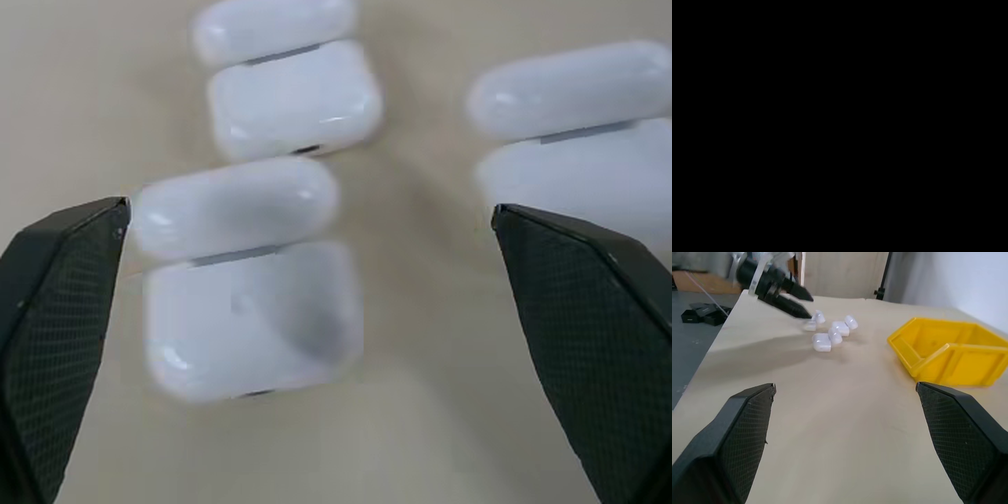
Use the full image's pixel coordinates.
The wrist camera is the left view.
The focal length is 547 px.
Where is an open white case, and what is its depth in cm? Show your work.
Pixel: (246, 294)
Opposite edges: (230, 168), (264, 390)
Span in the image = √((264 − 230)² + (390 − 168)²) = 225 px
Physical span ≈ 5.4 cm
Distance = focal length × physical span ÷ span in the image = 547 × 5.4 ÷ 225 = 13.1 cm
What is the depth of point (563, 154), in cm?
12.7
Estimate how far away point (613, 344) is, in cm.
6.7
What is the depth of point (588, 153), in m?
0.126
